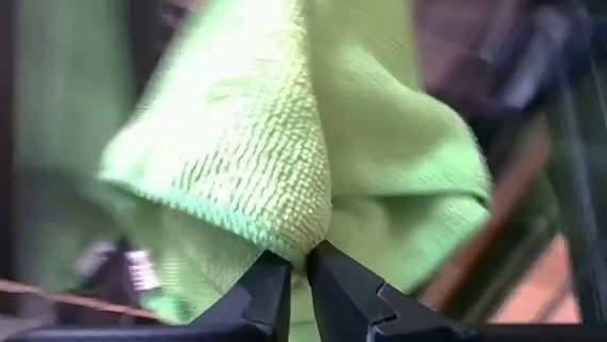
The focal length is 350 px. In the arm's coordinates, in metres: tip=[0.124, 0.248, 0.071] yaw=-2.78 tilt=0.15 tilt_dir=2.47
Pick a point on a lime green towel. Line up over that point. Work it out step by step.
Lime green towel: pixel (287, 148)
Spot straight below the gripper: (280, 159)
Error right in the image ≈ -0.006 m (as if seen from straight overhead; perspective puts the point's pixel right of the landing spot)
Error up in the image ≈ 0.034 m
Image right, in the arm's axes = (cos(yaw), sin(yaw)) = (cos(-2.78), sin(-2.78)) = (-0.935, -0.354)
Image up, in the arm's axes = (-sin(yaw), cos(yaw)) = (0.354, -0.935)
Move = error right · image right + error up · image up = -0.006 · (-0.935, -0.354) + 0.034 · (0.354, -0.935) = (0.018, -0.030) m
Target = tip + move = (0.124, 0.248) + (0.018, -0.030) = (0.142, 0.218) m
Length of the move = √(0.018² + (-0.030)²) = 0.035 m
Lined up before moving (within 0.02 m)? 0.035 ≥ 0.02, so no
